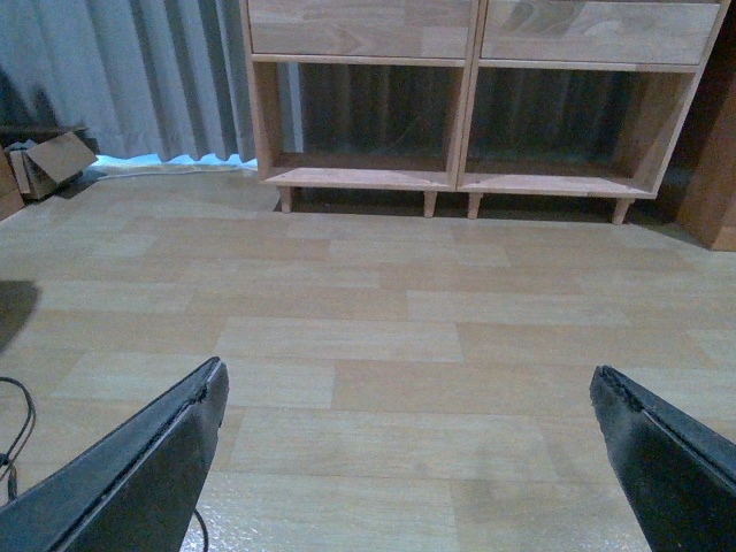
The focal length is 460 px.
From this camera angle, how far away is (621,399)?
3.60 inches

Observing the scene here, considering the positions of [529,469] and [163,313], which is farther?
[163,313]

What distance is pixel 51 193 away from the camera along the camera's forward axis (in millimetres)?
1605

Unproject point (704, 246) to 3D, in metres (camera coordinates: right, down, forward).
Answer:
(1.014, -0.107, 1.369)

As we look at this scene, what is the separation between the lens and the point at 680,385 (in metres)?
0.832

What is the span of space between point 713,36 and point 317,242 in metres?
1.164

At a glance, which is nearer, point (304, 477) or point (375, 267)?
point (304, 477)

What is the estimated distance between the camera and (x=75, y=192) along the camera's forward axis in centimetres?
162.4

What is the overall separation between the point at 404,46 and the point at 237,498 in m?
1.122

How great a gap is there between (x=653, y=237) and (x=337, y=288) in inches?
39.34

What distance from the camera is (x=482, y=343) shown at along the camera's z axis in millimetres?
926

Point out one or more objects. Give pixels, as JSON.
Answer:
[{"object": "cardboard box", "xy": [46, 161]}, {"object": "cable", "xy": [30, 408]}]

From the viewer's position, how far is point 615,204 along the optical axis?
5.123 feet

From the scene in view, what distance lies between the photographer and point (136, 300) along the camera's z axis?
1027 mm

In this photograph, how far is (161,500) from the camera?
0.251 feet

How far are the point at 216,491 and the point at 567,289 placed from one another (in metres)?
0.882

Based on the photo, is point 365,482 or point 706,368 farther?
point 706,368

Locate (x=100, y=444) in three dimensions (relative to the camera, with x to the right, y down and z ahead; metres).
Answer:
(-0.042, 0.025, 0.071)
